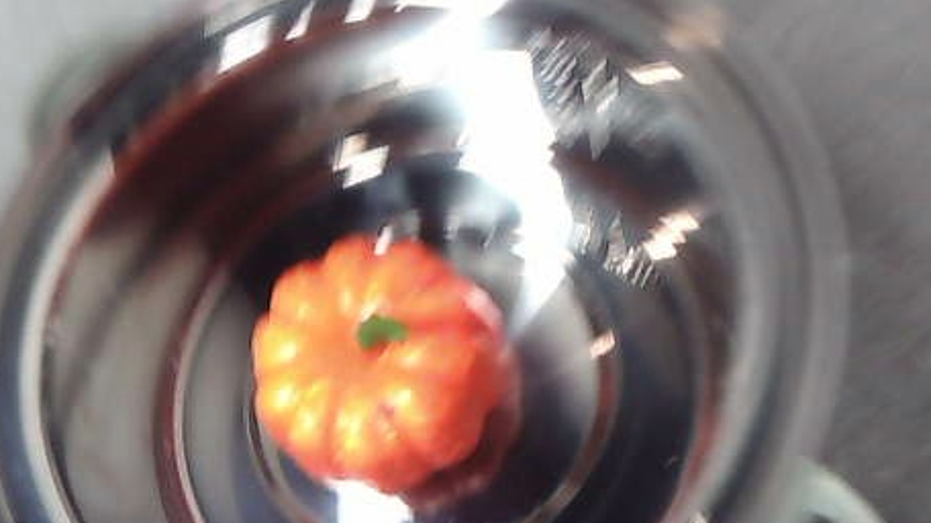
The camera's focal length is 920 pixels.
How far should the jaws open to grab the pumpkin, in cm? Digits only. -> 7.7
